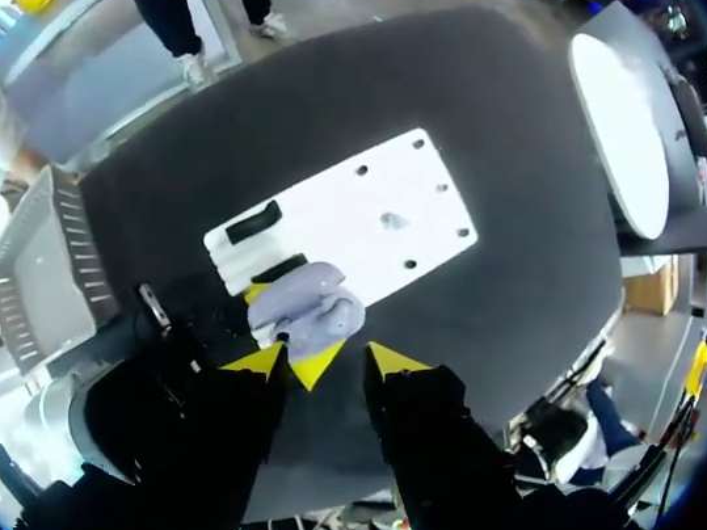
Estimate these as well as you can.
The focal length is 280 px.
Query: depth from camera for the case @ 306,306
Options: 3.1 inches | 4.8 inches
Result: 4.8 inches
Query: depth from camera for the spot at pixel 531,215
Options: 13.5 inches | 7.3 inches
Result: 13.5 inches
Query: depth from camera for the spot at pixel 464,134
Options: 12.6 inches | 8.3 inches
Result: 12.6 inches
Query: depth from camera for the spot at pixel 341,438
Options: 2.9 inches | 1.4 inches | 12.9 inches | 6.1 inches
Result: 12.9 inches
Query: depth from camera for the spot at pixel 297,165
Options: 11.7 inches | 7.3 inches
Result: 11.7 inches
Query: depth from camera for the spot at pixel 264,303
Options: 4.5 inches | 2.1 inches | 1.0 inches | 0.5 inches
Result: 4.5 inches
